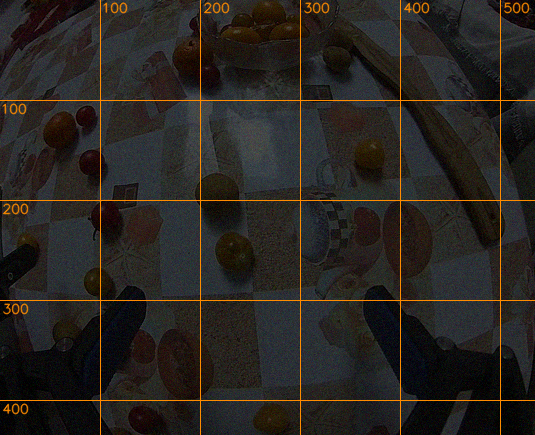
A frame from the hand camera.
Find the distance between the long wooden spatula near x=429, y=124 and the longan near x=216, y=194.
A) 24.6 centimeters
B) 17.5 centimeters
B
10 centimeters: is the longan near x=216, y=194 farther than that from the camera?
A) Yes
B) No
A
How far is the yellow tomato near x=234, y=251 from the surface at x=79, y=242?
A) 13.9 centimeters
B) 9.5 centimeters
A
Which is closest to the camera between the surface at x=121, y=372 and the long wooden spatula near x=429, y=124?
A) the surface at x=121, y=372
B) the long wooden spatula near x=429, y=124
A
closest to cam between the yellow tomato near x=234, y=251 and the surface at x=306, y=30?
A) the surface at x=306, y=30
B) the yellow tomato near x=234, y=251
B
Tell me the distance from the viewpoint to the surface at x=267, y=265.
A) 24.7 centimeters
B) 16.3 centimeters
B
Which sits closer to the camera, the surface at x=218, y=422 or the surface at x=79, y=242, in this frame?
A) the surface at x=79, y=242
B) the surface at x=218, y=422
B
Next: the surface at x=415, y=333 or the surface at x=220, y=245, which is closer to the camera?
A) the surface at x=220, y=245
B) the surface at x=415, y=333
B
